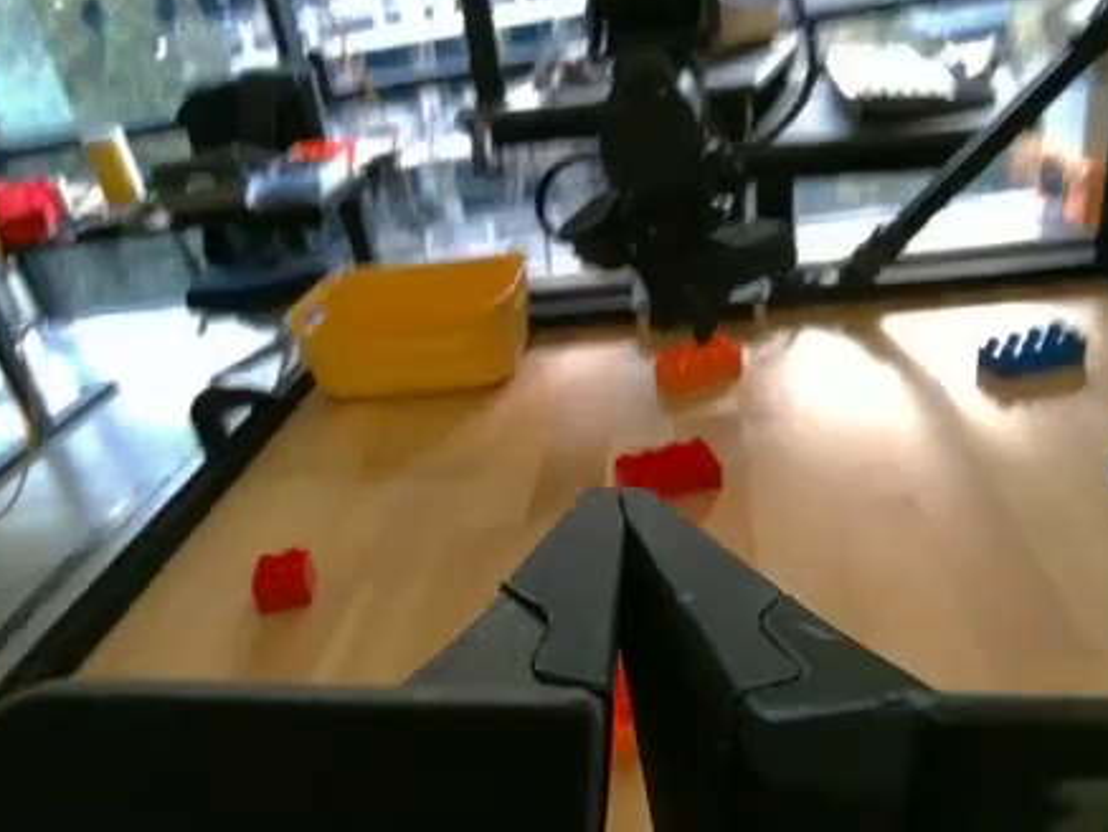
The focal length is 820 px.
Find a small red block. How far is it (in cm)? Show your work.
Position in the image: (285, 569)
Edge pixels: (251, 586), (314, 574)
Apparent size = √((314 − 251)² + (586 − 574)²) = 64 px
Actual size ≈ 3.7 cm
Distance = focal length × actual size / apparent size = 820 × 3.7 / 64 = 47.4 cm
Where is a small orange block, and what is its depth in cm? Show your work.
Position in the image: (695, 366)
Edge pixels: (658, 372), (740, 357)
Apparent size = √((740 − 658)² + (372 − 357)²) = 83 px
Actual size ≈ 6.8 cm
Distance = focal length × actual size / apparent size = 820 × 6.8 / 83 = 67.2 cm
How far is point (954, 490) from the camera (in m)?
0.49
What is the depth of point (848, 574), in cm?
44.2
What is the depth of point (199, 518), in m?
0.60
